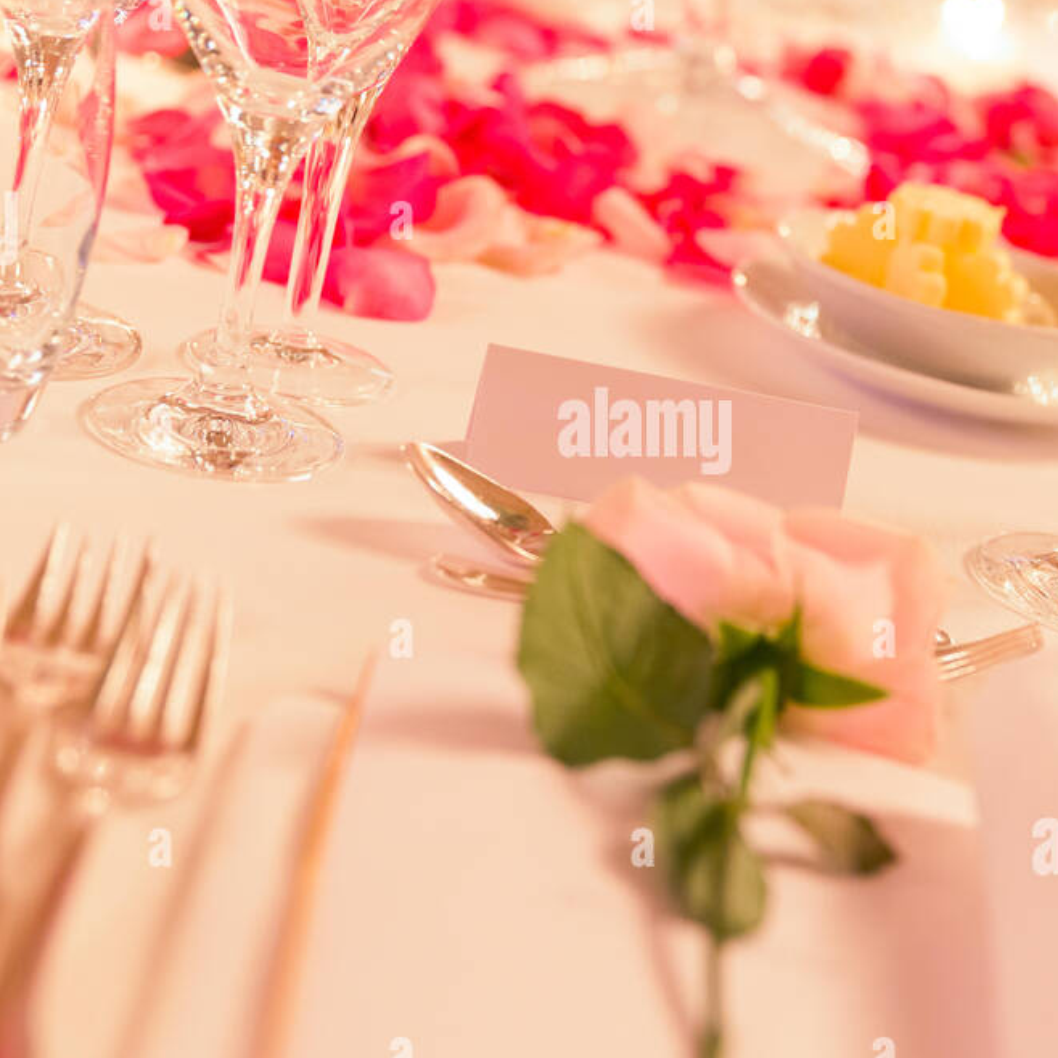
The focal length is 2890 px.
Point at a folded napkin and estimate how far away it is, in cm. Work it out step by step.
Position in the image: (558, 943)
Edge pixels: (182, 912), (978, 975)
Size in the image = √((978 - 182)² + (975 - 912)²) = 798 px
Physical size ≈ 14.4 cm
Distance = focal length · physical size / size in the image = 2890 · 14.4 / 798 = 52.2 cm
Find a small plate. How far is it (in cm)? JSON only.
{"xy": [925, 389], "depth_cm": 82.9}
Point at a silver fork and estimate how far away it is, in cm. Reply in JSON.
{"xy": [127, 754], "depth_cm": 54.0}
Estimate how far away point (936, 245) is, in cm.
88.4
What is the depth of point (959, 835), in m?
0.579
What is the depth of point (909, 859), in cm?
56.9
